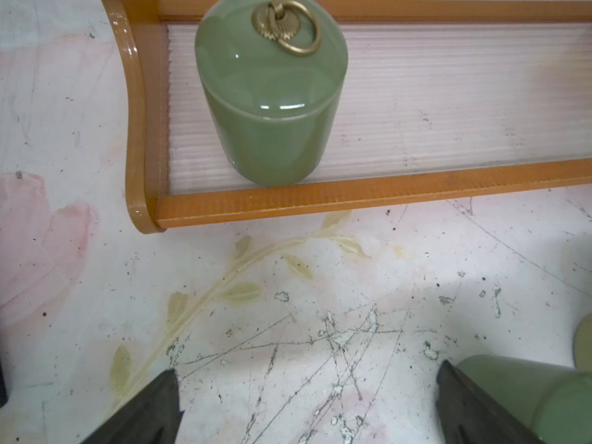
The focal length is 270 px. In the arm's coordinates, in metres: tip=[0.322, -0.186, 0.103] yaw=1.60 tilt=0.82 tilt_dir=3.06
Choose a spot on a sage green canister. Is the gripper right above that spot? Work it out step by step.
Sage green canister: pixel (272, 50)
Where the gripper would land: (295, 361)
Gap right in the picture ≈ -0.018 m
Gap up in the picture ≈ 0.126 m
Picture right, in the arm's axes = (cos(yaw), sin(yaw)) = (cos(1.60), sin(1.60)) = (-0.029, 1.000)
Picture up, in the arm's axes = (-sin(yaw), cos(yaw)) = (-1.000, -0.029)
Move = gap right * picture right + gap up * picture up = -0.018 * (-0.029, 1.000) + 0.126 * (-1.000, -0.029) = (-0.125, -0.022) m
Goal = tip + move = (0.322, -0.186) + (-0.125, -0.022) = (0.197, -0.208) m
Length of the move = sqrt((-0.125)^2 + (-0.022)^2) = 0.127 m
Lined up (within 0.02 m)? 0.127 >= 0.02, so no
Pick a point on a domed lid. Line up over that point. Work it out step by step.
Domed lid: pixel (274, 78)
Where the gripper would land: (295, 361)
Gap right in the picture ≈ -0.017 m
Gap up in the picture ≈ 0.116 m
Picture right, in the arm's axes = (cos(yaw), sin(yaw)) = (cos(1.60), sin(1.60)) = (-0.029, 1.000)
Picture up, in the arm's axes = (-sin(yaw), cos(yaw)) = (-1.000, -0.029)
Move = gap right * picture right + gap up * picture up = -0.017 * (-0.029, 1.000) + 0.116 * (-1.000, -0.029) = (-0.116, -0.020) m
Goal = tip + move = (0.322, -0.186) + (-0.116, -0.020) = (0.206, -0.206) m
Length of the move = sqrt((-0.116)^2 + (-0.020)^2) = 0.118 m
Already lined up (within 0.02 m)? 0.118 >= 0.02, so no
